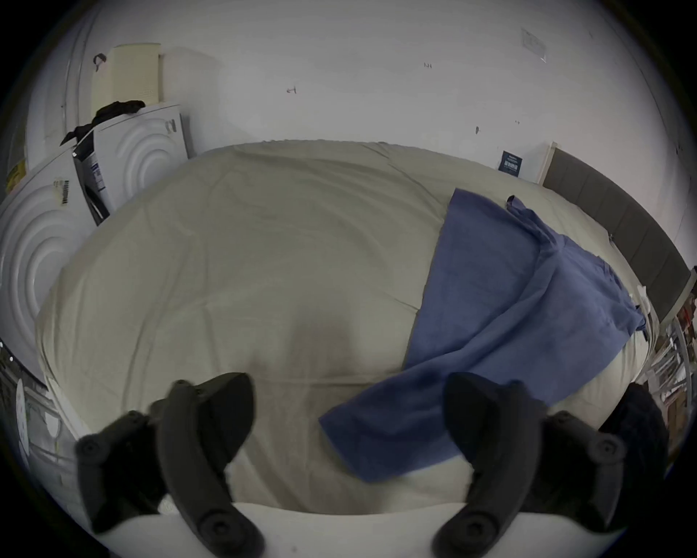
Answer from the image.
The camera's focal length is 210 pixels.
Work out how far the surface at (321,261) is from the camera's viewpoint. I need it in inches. 8.0 in
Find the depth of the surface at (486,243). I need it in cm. 23.6 cm
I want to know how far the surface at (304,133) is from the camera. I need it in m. 0.858 m
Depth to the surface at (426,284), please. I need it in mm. 188 mm
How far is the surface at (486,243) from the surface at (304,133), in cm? 101.5 cm
